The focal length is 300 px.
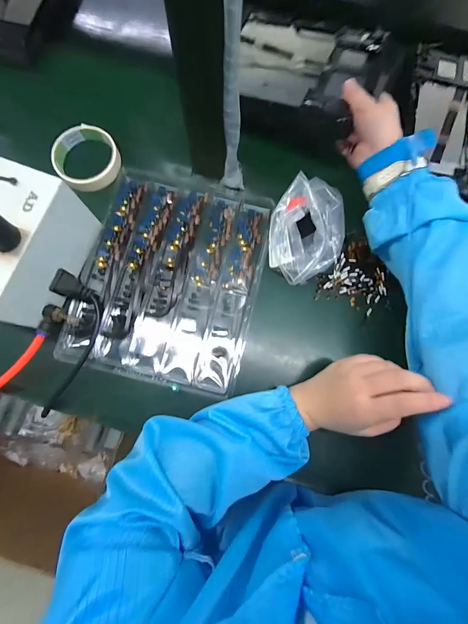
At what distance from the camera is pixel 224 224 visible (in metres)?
0.42

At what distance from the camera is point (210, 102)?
1.010 ft

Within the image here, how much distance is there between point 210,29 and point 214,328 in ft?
0.94

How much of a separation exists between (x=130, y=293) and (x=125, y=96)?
373 mm

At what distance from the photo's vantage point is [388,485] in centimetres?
35.7

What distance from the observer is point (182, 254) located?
0.40 m

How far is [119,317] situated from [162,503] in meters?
0.21

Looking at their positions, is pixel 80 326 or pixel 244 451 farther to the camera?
pixel 80 326

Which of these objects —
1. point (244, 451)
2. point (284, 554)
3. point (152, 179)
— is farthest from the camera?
point (152, 179)

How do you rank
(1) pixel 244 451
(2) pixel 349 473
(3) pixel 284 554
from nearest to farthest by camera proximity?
(3) pixel 284 554
(1) pixel 244 451
(2) pixel 349 473

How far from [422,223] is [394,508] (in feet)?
0.89

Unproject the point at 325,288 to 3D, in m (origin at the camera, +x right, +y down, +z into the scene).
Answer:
(0.123, -0.031, 0.406)

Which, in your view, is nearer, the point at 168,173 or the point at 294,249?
the point at 294,249

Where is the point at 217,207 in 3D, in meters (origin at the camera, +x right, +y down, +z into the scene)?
(-0.022, -0.144, 0.418)

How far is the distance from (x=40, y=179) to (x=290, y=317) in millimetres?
320

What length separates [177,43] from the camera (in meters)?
0.26

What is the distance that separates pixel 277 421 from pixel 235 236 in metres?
0.24

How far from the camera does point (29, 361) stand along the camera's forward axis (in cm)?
36.0

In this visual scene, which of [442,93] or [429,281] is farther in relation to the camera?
[442,93]

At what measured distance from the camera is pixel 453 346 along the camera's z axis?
0.27 meters

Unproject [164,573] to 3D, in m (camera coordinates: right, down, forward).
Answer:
(-0.056, 0.209, 0.243)

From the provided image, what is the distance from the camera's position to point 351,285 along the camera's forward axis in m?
0.41

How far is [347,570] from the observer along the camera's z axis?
0.23 metres
